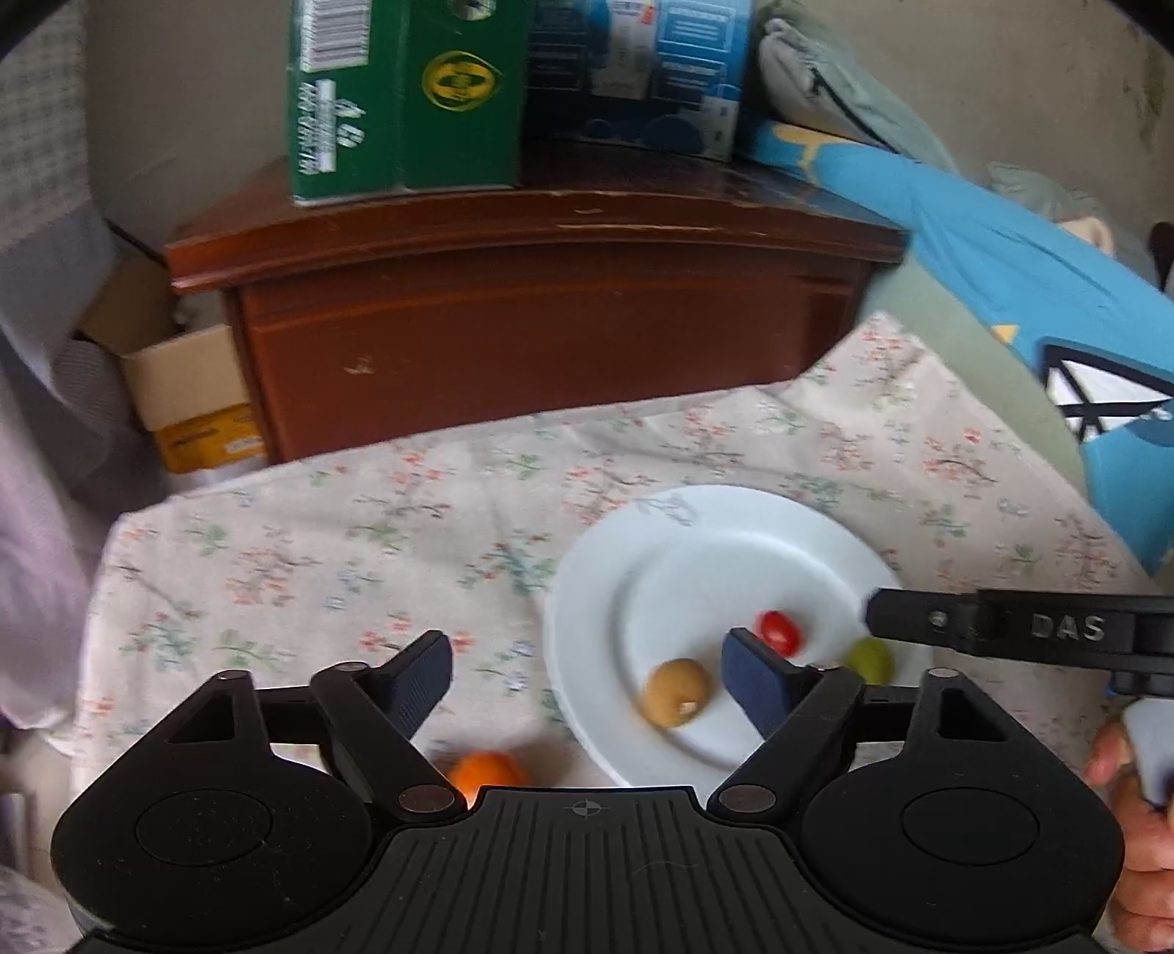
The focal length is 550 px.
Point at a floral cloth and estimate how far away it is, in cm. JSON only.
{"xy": [287, 571], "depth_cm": 26.9}
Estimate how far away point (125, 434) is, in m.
0.35
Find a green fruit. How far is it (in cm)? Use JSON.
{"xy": [870, 657], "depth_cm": 23.2}
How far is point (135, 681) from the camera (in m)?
0.20
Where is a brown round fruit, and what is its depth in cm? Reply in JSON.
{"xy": [679, 687], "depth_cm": 22.4}
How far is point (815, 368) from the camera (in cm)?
40.5
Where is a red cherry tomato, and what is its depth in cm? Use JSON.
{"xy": [780, 630], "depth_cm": 25.2}
